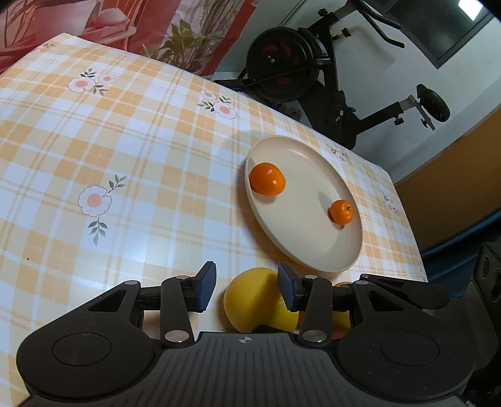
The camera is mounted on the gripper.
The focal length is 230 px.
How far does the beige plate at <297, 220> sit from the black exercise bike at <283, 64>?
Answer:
About 1.172 m.
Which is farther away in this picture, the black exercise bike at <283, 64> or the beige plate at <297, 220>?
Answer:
The black exercise bike.
